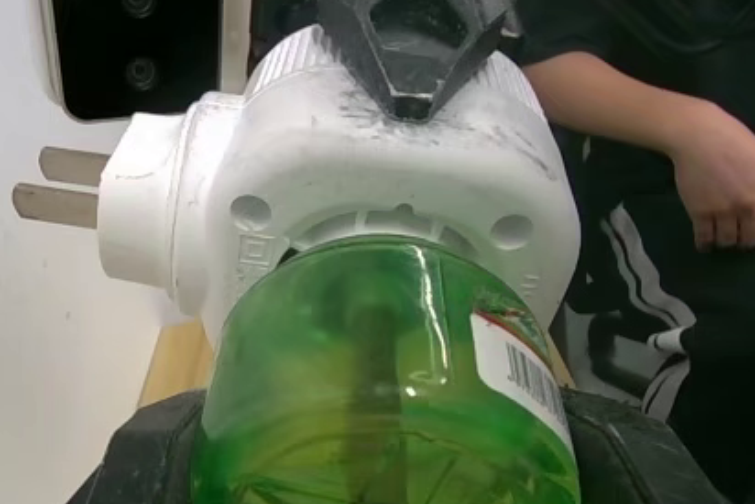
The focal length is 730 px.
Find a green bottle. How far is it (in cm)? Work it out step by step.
Position in the image: (387, 466)
Endpoints: (200, 427), (565, 427)
Apparent size = 565 − 200 = 365 px
Actual size ≈ 3.9 cm
Distance = focal length × actual size / apparent size = 730 × 3.9 / 365 = 7.8 cm
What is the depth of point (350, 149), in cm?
9.0
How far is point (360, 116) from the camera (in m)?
0.093
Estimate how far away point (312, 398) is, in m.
0.072
